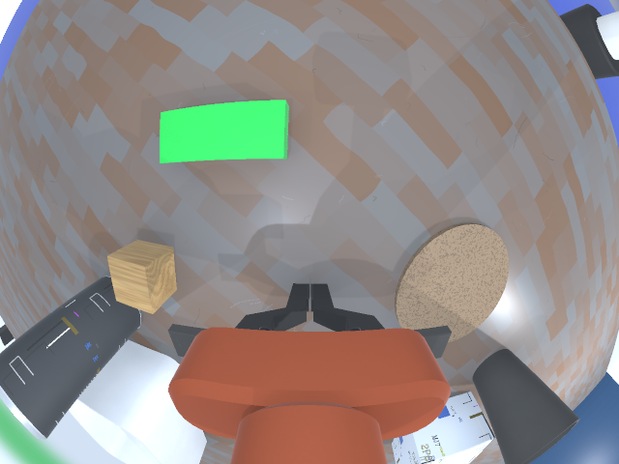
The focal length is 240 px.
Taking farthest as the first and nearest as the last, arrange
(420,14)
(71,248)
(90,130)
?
(71,248), (90,130), (420,14)

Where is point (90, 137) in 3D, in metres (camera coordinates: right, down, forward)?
(-0.163, -0.070, 0.118)

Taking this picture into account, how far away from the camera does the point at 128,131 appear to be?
0.118 metres

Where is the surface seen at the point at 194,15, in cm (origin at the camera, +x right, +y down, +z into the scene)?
(-7.2, -13.5, 9.6)

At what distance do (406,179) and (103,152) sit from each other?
200mm

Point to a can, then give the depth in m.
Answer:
(82, 347), 0.087 m

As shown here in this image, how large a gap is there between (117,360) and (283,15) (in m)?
0.280

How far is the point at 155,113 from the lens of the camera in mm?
115

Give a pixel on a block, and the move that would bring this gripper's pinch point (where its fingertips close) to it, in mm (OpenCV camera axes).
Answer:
(225,131), offset (-41, -83, -36)

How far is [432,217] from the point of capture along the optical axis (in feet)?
0.422

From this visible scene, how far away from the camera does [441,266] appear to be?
132mm

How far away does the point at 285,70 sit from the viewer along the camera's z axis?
10.9 centimetres

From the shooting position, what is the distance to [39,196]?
0.131 meters

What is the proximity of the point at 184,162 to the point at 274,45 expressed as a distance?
0.084 m

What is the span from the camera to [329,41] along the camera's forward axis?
0.103 meters

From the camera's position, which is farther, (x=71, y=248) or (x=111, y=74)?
(x=71, y=248)

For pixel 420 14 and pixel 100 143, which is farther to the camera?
pixel 100 143

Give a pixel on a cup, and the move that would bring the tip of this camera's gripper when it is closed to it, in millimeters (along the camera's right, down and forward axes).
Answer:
[509, 395], offset (159, 96, -28)

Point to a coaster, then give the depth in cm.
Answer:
[453,280], 13.5 cm

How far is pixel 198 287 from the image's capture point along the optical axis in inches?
5.73

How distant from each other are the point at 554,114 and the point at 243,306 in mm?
276

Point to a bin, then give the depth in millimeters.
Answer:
(138, 410), 109 millimeters

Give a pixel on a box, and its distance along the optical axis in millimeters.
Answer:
(447,436), 135 millimeters
